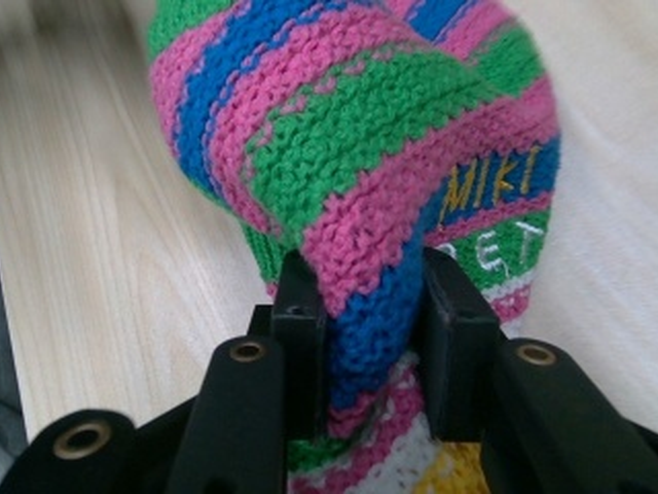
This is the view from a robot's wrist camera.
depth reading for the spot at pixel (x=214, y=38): 9 centimetres
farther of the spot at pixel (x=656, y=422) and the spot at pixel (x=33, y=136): the spot at pixel (x=33, y=136)
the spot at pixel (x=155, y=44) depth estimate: 10 centimetres
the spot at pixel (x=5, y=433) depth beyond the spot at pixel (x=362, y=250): 18 centimetres
